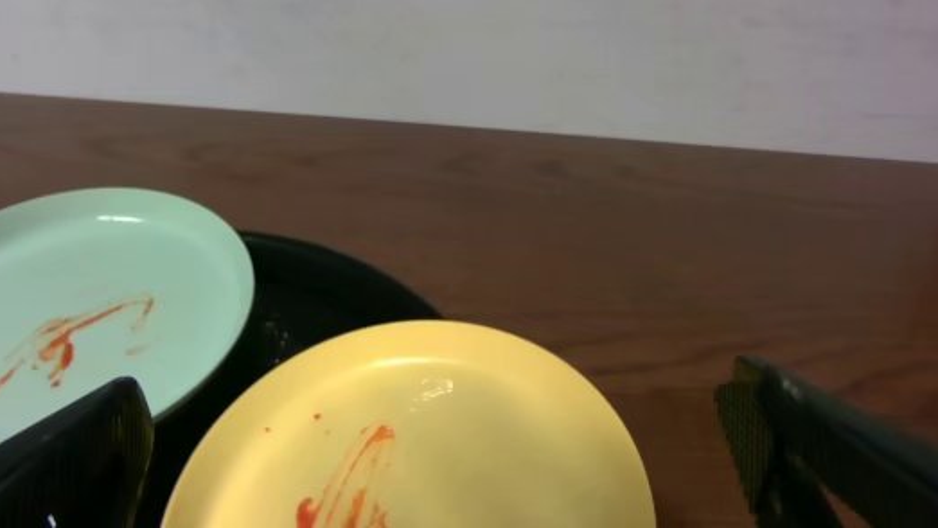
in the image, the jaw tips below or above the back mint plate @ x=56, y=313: Below
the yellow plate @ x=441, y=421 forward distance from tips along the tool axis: 13.3 cm
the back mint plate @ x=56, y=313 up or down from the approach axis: Down
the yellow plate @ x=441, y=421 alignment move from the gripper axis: Right 1.0 cm; down 13.4 cm
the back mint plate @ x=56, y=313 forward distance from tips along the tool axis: 18.9 cm
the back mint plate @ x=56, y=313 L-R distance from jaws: Left 19.9 cm
